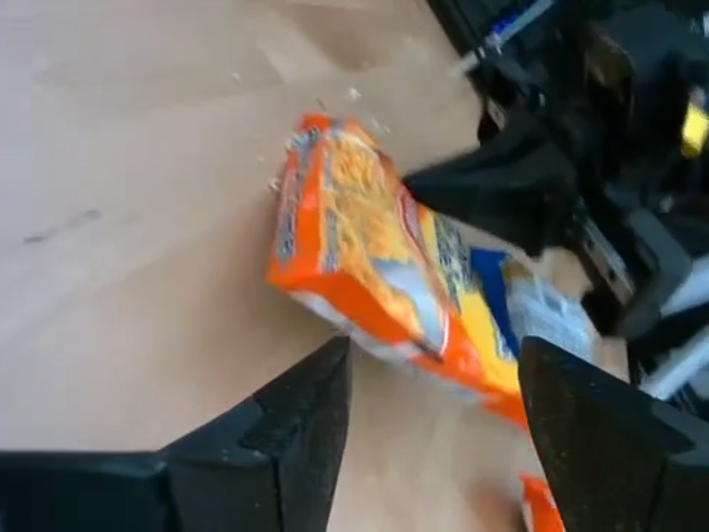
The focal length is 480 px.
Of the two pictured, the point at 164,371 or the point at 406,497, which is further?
the point at 406,497

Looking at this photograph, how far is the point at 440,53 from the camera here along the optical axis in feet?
1.70

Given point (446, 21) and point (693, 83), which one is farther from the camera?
point (446, 21)

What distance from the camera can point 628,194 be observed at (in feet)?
0.74

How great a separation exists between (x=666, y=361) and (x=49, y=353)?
63.4 centimetres

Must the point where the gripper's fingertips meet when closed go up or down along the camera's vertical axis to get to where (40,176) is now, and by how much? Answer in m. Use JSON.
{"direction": "up", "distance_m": 0.045}

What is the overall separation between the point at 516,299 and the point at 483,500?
120mm

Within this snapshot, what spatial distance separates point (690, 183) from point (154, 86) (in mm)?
264

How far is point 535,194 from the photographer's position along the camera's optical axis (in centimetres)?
23.5

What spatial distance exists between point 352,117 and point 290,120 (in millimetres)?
65

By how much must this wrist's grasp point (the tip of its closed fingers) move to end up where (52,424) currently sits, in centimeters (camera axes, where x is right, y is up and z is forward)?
(-8.9, -1.7, 0.9)

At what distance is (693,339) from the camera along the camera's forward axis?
0.55 metres

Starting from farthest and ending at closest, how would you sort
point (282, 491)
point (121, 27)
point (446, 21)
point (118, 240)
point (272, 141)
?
point (446, 21)
point (272, 141)
point (121, 27)
point (118, 240)
point (282, 491)

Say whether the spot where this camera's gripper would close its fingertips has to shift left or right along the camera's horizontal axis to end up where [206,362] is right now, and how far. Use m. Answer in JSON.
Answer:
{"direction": "left", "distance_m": 0.065}

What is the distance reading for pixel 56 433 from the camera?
0.12m

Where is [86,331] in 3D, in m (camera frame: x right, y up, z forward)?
(-0.071, -0.018, 0.132)

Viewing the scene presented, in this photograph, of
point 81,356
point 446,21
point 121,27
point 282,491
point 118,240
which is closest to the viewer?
point 282,491

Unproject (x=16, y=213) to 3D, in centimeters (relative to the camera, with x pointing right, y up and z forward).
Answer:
(-8.9, 1.4, 13.2)

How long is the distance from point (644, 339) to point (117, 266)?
2.095ft

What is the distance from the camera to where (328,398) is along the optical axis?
0.08 metres

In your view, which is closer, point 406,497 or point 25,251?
point 25,251

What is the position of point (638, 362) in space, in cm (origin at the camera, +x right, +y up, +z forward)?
(36.3, -12.4, 58.1)

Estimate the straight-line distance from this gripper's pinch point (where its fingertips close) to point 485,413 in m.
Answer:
0.18

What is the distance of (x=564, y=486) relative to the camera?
81 mm

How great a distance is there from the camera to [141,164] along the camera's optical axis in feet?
0.55

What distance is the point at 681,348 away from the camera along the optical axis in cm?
55.5

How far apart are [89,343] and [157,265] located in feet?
0.11
